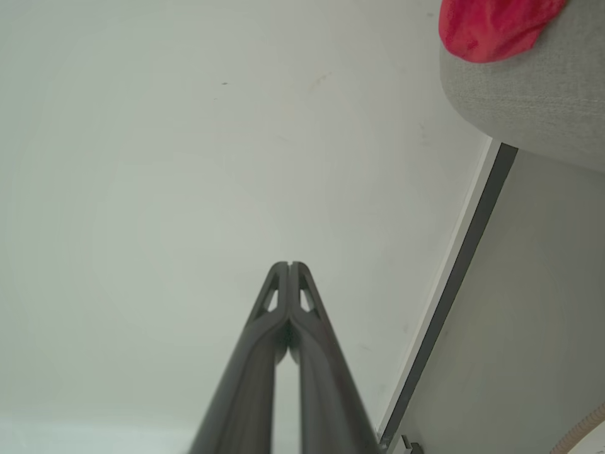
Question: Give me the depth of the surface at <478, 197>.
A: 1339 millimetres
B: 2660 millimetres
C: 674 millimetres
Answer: C

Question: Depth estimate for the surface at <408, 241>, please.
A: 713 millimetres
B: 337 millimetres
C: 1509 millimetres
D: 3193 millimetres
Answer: A

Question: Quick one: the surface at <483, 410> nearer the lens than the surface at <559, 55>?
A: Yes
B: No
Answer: B

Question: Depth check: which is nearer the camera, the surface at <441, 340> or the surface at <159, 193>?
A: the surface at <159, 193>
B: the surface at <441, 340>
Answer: A

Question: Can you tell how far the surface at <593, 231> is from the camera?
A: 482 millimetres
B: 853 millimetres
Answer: A

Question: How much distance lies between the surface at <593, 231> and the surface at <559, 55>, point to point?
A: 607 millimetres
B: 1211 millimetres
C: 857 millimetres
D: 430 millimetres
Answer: D

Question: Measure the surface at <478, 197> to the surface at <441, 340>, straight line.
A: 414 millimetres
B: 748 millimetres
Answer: A

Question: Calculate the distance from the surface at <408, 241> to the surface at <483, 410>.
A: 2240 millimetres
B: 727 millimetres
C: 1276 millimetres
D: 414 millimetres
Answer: D

